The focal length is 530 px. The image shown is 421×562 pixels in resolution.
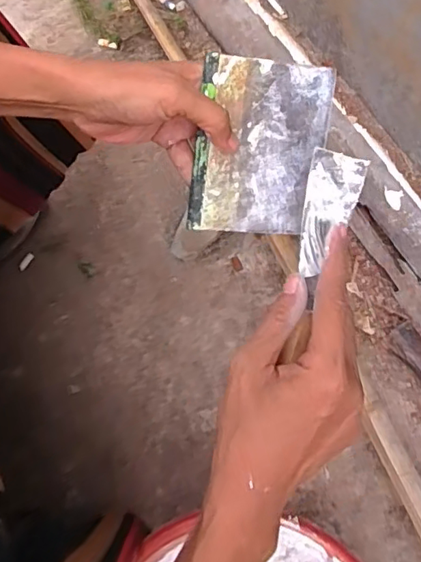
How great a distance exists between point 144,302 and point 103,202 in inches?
5.38

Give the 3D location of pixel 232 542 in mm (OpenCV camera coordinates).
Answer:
(13, 122, 306)

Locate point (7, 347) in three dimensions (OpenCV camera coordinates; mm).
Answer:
(-223, 61, 653)

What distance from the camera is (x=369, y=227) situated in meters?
0.58

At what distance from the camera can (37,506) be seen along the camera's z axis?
61.1 cm

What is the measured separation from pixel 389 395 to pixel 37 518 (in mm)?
366

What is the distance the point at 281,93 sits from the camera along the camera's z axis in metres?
0.33

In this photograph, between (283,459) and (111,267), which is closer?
(283,459)

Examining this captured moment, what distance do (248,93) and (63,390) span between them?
42.1 cm

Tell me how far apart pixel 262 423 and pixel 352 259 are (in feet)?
1.13

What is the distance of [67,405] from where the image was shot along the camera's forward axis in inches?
24.70

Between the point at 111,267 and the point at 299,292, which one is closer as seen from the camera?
the point at 299,292

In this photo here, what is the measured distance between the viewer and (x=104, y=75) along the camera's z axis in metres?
0.30

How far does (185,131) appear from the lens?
347mm

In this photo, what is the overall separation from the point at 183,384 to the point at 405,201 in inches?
12.06

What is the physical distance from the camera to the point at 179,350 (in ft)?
2.04

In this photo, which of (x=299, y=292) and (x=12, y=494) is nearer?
(x=299, y=292)

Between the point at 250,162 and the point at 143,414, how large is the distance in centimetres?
35.1

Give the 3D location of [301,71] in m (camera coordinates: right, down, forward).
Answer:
(0.060, -0.138, 0.322)

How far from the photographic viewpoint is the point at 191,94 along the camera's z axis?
0.975ft

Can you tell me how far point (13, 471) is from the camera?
2.036ft
